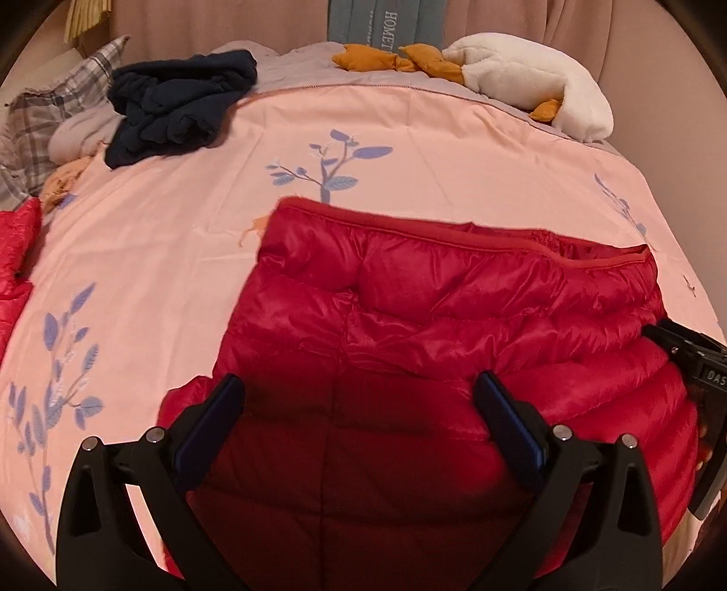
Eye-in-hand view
**Question:** Point to a red jacket, then give the depth in millimeters.
**Answer:** <432, 318>, 125 mm

**Question:** Range to point <464, 88>, in millimeters?
**Answer:** 442

